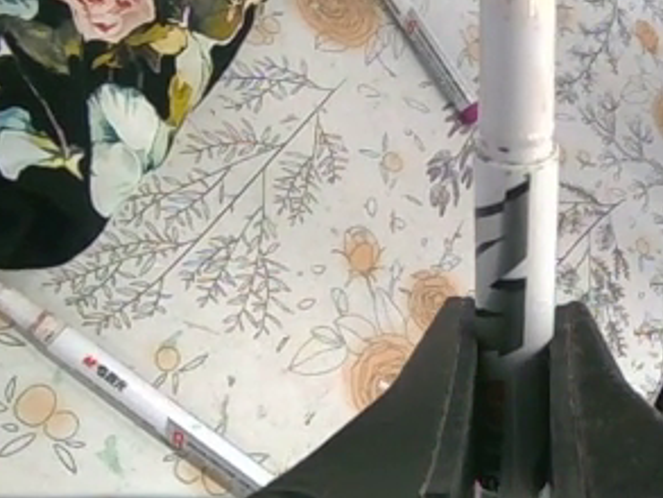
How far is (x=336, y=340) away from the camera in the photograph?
1.236ft

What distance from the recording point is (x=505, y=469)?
0.12m

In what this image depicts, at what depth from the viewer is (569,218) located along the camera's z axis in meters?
0.46

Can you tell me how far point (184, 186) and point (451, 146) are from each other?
0.13 meters

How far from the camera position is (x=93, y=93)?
0.33 m

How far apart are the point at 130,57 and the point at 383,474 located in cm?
28.0

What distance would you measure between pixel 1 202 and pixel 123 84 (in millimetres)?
57

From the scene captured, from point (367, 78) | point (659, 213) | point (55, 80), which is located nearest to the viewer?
point (55, 80)

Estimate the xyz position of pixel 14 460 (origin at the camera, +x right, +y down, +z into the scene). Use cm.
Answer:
(-9.0, 6.1, 31.3)

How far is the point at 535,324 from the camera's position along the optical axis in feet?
0.38

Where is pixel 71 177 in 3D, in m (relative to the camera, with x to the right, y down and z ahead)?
(-0.074, -0.022, 0.306)

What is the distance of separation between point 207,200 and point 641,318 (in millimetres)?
221

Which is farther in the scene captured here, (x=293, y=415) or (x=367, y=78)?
(x=367, y=78)

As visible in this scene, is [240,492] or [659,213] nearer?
[240,492]

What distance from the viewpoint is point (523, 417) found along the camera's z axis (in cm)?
11.9

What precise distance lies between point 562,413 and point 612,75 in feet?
1.50

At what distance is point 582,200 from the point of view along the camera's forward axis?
470 millimetres

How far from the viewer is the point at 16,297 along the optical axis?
1.048 ft

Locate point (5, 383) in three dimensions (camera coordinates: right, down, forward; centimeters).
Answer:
(-9.4, 3.9, 31.8)

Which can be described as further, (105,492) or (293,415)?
(293,415)

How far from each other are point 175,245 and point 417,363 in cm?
25.6

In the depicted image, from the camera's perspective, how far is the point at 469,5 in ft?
1.57

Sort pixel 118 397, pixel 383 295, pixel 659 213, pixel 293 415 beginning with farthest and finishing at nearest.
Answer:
pixel 659 213, pixel 383 295, pixel 293 415, pixel 118 397
